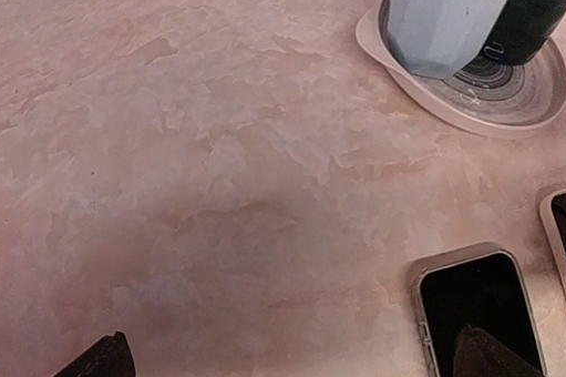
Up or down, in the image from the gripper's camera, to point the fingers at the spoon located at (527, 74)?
spoon not found

